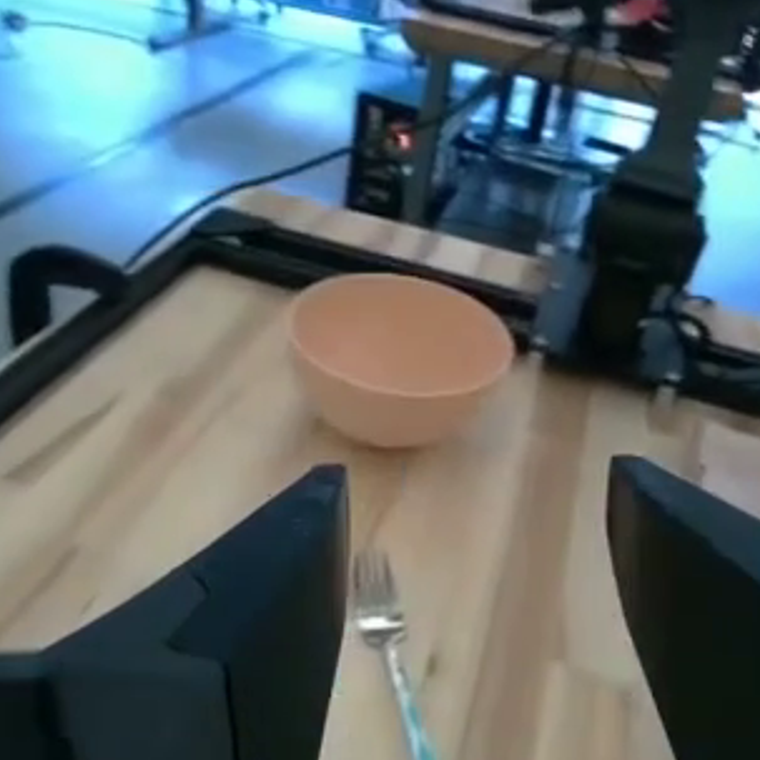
**Question:** I'm about to grab the orange bowl. How wide is it?
**Answer:** 144 mm

**Question:** What distance is the fork from the camera at?
**Answer:** 434 mm

**Question:** What's the depth to the orange bowl?
**Answer:** 597 mm

